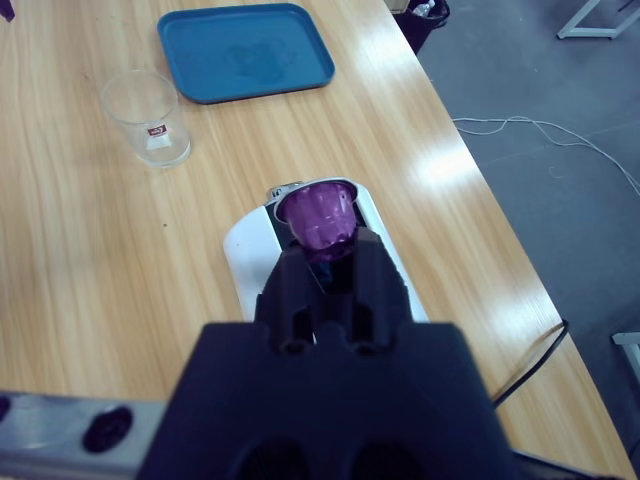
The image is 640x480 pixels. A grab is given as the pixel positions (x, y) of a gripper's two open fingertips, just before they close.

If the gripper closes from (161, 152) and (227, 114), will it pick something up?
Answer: No

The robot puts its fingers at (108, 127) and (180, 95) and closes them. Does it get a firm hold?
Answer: Yes

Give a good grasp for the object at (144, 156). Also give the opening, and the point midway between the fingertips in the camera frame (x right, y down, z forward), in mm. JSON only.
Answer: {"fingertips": [[104, 125], [187, 102]], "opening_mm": 90, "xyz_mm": [-204, -158, 331]}

